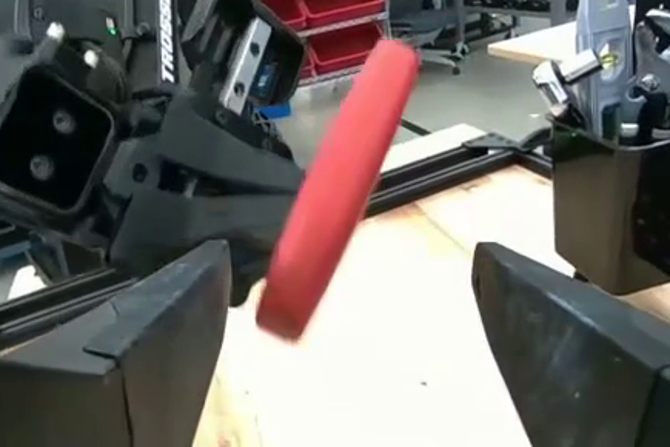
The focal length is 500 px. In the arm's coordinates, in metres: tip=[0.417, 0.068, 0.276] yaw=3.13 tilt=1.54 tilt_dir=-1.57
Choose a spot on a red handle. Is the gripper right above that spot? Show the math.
Red handle: pixel (335, 193)
Going straight down, the gripper lands at: (353, 256)
Gap right in the picture ≈ 0.000 m
Gap up in the picture ≈ 0.001 m
Picture right, in the arm's axes = (cos(yaw), sin(yaw)) = (cos(3.13), sin(3.13)) = (-1.000, 0.012)
Picture up, in the arm's axes = (-sin(yaw), cos(yaw)) = (-0.012, -1.000)
Move = gap right * picture right + gap up * picture up = 0.000 * (-1.000, 0.012) + 0.001 * (-0.012, -1.000) = (0.000, -0.001) m
Target = tip + move = (0.417, 0.068) + (0.000, -0.001) = (0.417, 0.067) m
Distance to move = sqrt(0.000^2 + (-0.001)^2) = 0.001 m
Lined up (within 0.02 m)? 0.001 < 0.02, so yes
